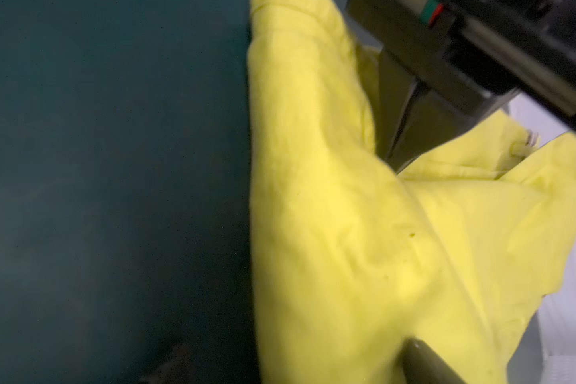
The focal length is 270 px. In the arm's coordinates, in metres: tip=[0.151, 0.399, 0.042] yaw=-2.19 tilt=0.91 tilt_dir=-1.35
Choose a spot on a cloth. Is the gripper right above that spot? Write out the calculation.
Cloth: pixel (430, 252)
Spot straight below the gripper: (291, 361)
Error right in the image ≈ 0.046 m
Error up in the image ≈ 0.037 m
Image right, in the arm's axes = (cos(yaw), sin(yaw)) = (cos(-2.19), sin(-2.19)) = (-0.580, -0.814)
Image up, in the arm's axes = (-sin(yaw), cos(yaw)) = (0.814, -0.580)
Move = error right × image right + error up × image up = 0.046 × (-0.580, -0.814) + 0.037 × (0.814, -0.580) = (0.003, -0.059) m
Goal = tip + move = (0.151, 0.399) + (0.003, -0.059) = (0.154, 0.340) m
Length of the move = √(0.003² + (-0.059)²) = 0.059 m
Lined up (within 0.02 m)? 0.059 ≥ 0.02, so no
